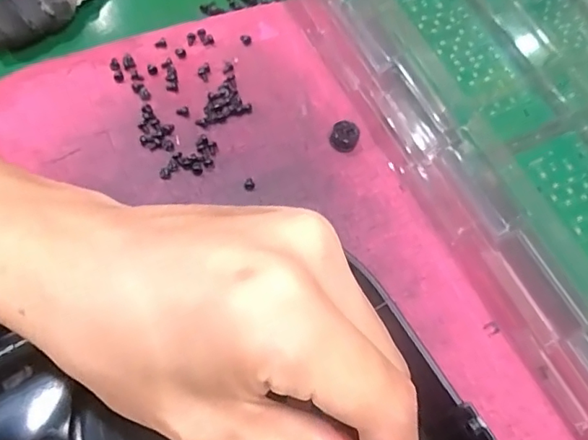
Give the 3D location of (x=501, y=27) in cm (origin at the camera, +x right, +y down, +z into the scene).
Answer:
(11.9, -11.0, 31.0)

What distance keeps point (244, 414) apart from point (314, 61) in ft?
0.730

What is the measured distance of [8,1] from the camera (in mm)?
292

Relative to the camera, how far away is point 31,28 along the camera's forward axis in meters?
0.295

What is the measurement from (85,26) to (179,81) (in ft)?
0.263

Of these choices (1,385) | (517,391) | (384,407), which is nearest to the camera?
(384,407)

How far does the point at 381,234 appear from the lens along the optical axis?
0.270 m

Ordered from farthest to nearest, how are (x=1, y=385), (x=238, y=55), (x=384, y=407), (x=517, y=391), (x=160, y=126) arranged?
1. (x=238, y=55)
2. (x=160, y=126)
3. (x=517, y=391)
4. (x=1, y=385)
5. (x=384, y=407)

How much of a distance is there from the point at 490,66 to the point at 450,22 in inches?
1.37

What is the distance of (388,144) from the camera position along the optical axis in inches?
11.55

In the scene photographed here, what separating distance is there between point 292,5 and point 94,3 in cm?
11.8

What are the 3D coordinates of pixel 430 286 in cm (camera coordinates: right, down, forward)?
(6.6, 3.2, 26.2)

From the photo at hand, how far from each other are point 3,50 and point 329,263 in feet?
0.829

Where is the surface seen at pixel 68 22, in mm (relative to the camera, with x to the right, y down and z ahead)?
(-127, -112, 305)

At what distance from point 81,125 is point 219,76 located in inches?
3.03

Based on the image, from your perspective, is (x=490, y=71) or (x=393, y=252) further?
(x=490, y=71)

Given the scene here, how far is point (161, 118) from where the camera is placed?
0.279 meters

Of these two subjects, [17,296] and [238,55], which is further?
[238,55]

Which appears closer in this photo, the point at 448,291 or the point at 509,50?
the point at 448,291

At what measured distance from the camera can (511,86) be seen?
290 millimetres

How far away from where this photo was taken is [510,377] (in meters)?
0.248

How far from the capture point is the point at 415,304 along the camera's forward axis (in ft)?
0.840

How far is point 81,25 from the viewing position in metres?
0.320
